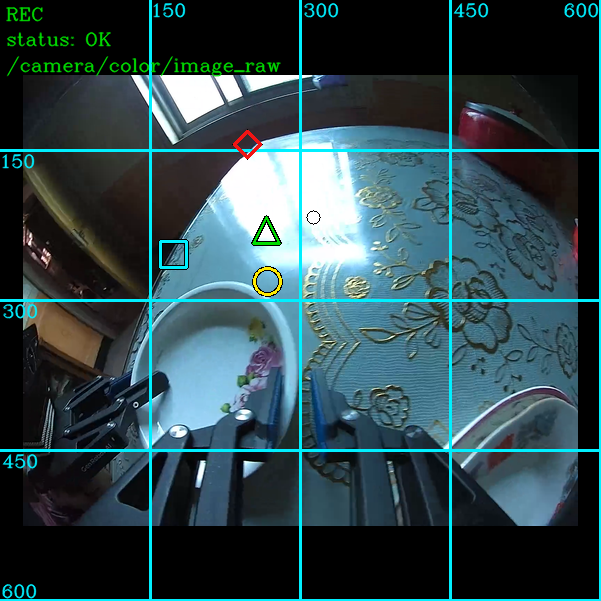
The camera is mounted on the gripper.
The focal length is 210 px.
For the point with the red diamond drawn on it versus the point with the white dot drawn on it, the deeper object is the point with the red diamond drawn on it.
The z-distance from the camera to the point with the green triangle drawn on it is twenty-four centimetres.
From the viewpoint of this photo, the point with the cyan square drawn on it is twenty-eight centimetres away.
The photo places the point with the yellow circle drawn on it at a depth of twenty centimetres.
